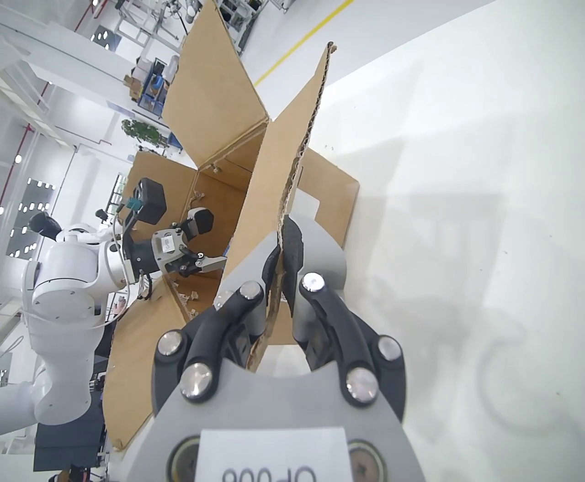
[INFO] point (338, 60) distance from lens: 1516mm
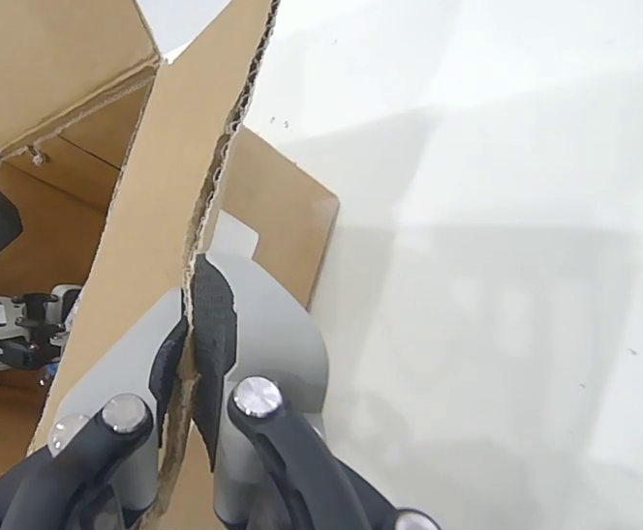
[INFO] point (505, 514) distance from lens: 218mm
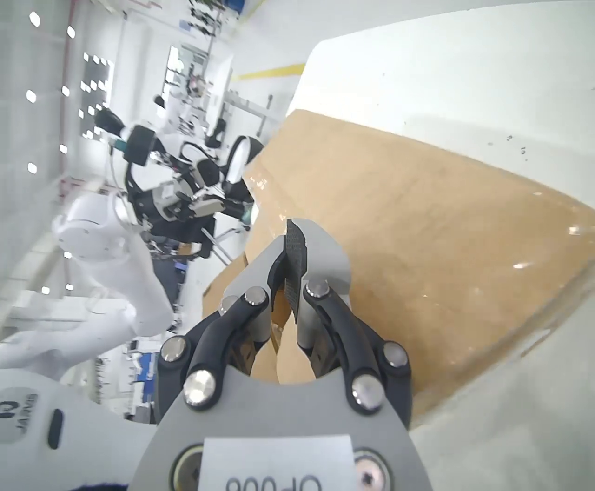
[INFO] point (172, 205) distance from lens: 368mm
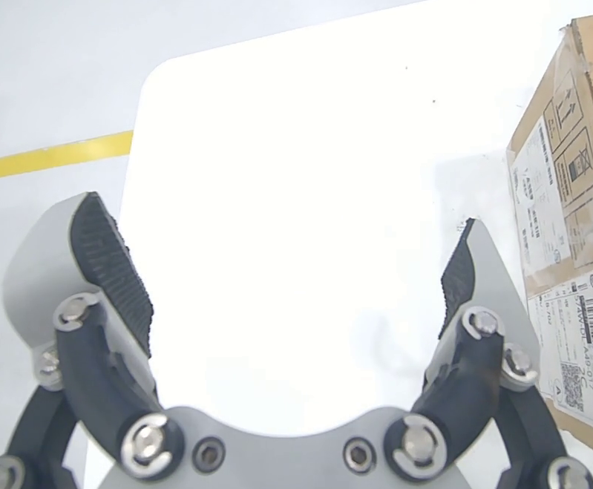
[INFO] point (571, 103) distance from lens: 192mm
